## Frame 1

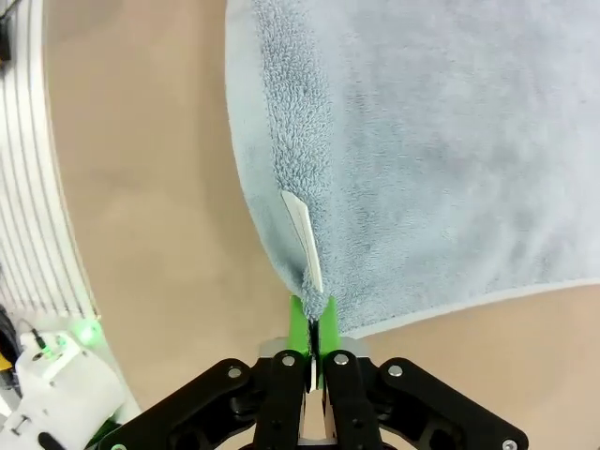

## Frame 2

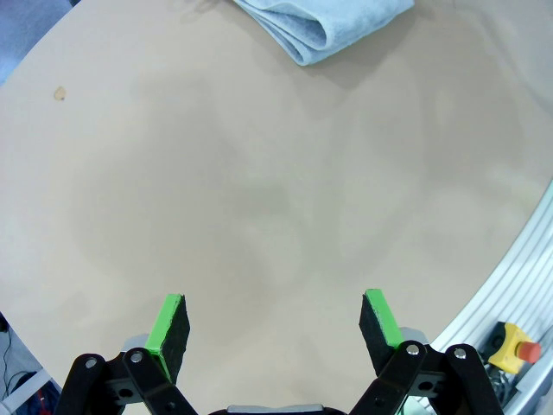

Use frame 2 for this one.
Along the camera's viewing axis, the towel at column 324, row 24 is 0.262 meters out.
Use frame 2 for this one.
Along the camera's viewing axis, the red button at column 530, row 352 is 0.365 meters out.
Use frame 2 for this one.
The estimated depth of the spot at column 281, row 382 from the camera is 0.297 meters.
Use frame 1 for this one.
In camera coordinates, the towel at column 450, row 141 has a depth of 0.157 meters.
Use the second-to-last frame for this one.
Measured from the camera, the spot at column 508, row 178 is 0.162 meters away.
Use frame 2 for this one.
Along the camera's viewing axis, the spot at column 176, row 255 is 0.289 meters out.
